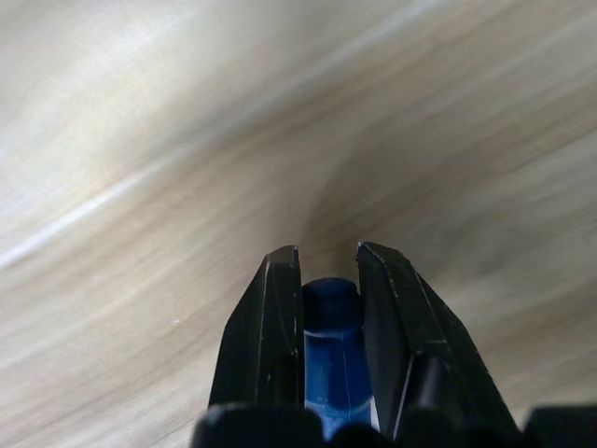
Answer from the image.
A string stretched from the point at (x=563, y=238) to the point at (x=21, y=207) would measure 17 centimeters.
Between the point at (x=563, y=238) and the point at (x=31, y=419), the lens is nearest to the point at (x=563, y=238).
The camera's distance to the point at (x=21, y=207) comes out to 12 centimeters.
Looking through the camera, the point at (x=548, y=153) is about 11 centimeters away.
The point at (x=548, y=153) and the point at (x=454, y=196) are 3 centimeters apart.
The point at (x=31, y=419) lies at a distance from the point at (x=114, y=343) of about 5 centimeters.
